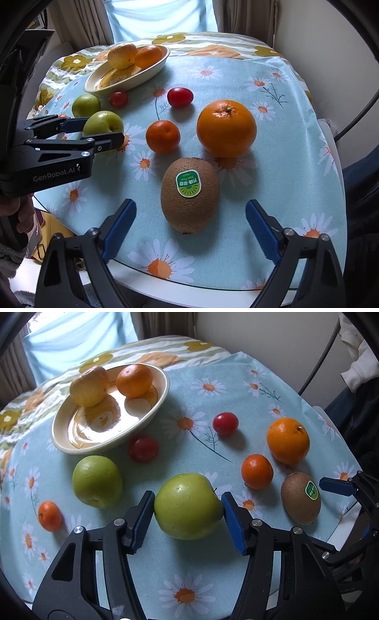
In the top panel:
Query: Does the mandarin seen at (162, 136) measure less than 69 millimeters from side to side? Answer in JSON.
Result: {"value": true}
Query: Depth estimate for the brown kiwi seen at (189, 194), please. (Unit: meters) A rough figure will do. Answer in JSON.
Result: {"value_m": 0.10}
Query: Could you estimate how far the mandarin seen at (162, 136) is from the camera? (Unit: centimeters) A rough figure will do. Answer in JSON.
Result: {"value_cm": 14}
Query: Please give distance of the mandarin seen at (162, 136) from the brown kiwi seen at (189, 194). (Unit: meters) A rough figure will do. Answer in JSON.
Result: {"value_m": 0.07}
